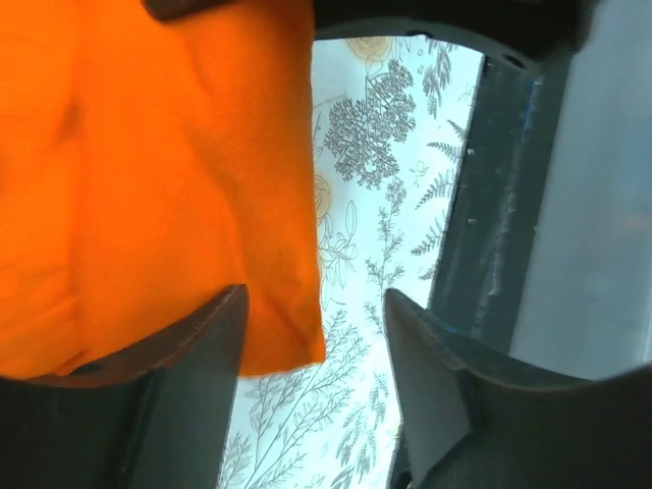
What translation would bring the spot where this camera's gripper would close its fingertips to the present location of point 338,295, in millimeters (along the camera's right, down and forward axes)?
(13, 9, 80)

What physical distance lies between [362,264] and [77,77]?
6.47 inches

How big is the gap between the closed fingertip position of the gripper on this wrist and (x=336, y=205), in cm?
8.6

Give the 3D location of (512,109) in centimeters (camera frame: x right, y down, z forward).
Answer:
(15.9, -11.3, 32.4)

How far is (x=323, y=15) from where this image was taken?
133 millimetres

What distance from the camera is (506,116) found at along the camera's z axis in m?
0.318

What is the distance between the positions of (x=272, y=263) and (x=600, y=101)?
444 mm

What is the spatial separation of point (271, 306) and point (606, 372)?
1.692 feet

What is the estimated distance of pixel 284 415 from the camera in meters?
0.213

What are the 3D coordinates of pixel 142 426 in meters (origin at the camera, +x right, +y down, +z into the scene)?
(-0.028, 0.029, 0.064)

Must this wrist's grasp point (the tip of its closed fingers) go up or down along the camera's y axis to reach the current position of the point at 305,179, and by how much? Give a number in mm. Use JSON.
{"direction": "up", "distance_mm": 44}

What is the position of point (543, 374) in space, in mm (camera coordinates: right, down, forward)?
(41, 23, 71)

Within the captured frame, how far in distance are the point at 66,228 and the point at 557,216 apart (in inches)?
15.69

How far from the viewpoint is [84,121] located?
0.130 m

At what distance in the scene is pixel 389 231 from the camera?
0.249 m

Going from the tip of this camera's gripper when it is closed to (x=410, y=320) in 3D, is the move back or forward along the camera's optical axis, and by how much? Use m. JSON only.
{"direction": "back", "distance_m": 0.040}

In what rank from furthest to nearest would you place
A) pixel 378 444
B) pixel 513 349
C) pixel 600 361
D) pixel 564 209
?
pixel 600 361, pixel 564 209, pixel 513 349, pixel 378 444

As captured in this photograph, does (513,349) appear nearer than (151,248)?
No

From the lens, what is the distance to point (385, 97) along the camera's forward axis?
0.786 feet

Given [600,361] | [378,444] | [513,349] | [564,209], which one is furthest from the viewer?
[600,361]

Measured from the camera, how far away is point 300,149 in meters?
0.145

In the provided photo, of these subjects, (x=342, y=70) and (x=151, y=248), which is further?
(x=342, y=70)

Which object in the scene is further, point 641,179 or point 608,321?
point 641,179

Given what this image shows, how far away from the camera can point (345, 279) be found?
23.1cm

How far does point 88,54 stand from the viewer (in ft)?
0.421
